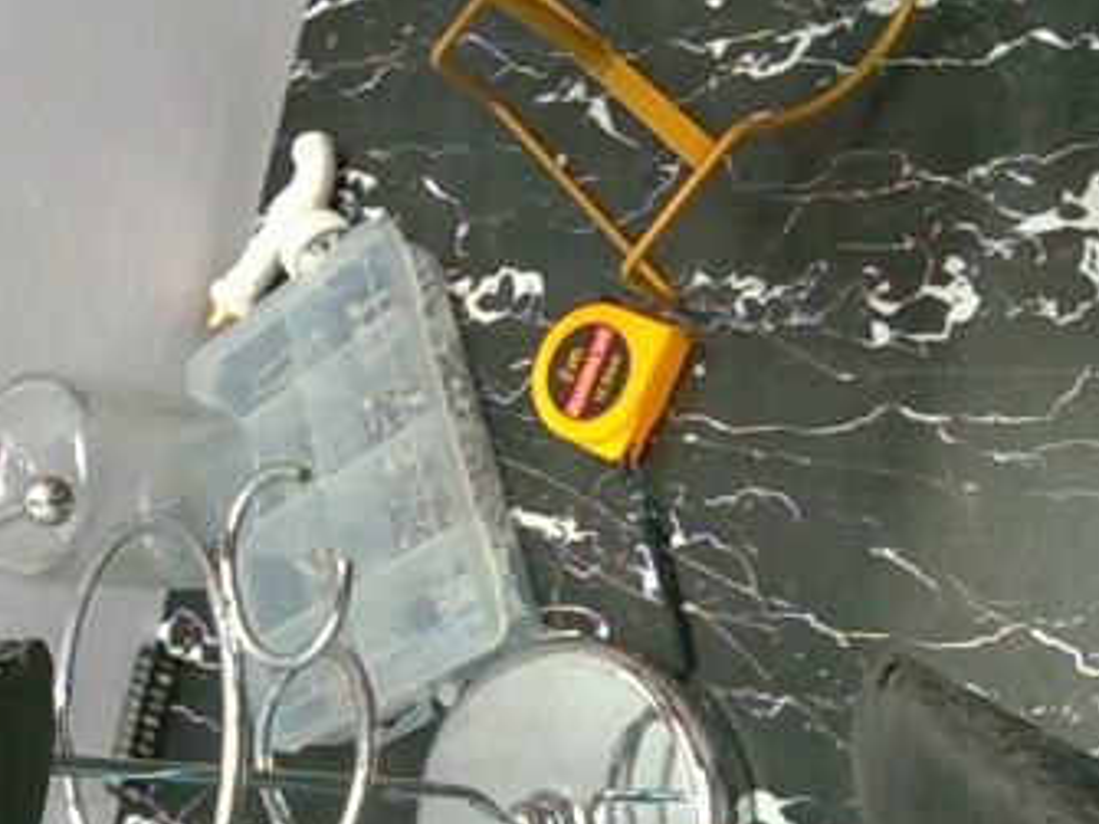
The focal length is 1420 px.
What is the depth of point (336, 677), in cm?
59.7
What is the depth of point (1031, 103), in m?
0.485
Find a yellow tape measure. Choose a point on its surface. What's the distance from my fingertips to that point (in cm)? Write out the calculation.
Where the fingertips would meet: at (446, 678), depth: about 14.9 cm
Yellow tape measure: at (615, 356), depth: about 55.7 cm
Ahead = object depth - fingertip depth = 55.7 - 14.9 = 40.8 cm
Right of the fingertips: about 5.9 cm
Down from the fingertips: about -7.8 cm
Total distance = sqrt(ahead^2 + right^2 + down^2) = sqrt(40.8^2 + 5.9^2 + (-7.8)^2) = 42.0 cm
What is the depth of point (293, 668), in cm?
55.8
